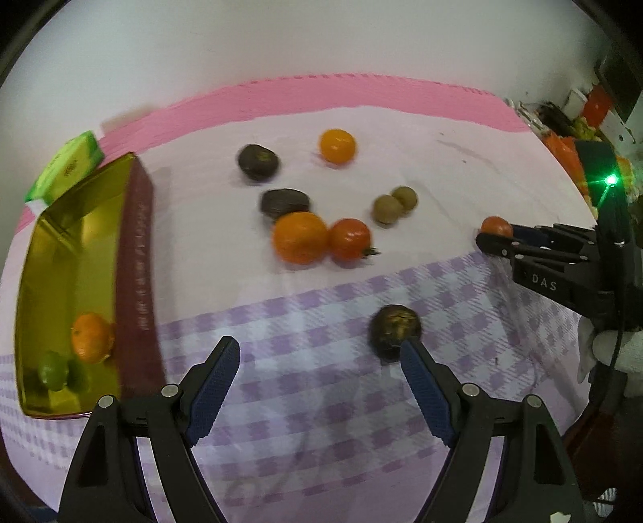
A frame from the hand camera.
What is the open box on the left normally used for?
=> It is normally used for holding or storing things.
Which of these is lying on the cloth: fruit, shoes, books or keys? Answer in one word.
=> Fruit
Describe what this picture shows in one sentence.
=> Various fruits are scattered on a pink, white and purple checked cloth beside a gold-coloured box, with black robot grippers reaching in.
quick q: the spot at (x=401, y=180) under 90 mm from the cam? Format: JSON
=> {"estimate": false}
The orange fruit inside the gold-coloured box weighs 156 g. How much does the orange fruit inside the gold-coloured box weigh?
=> It weighs 156 g.
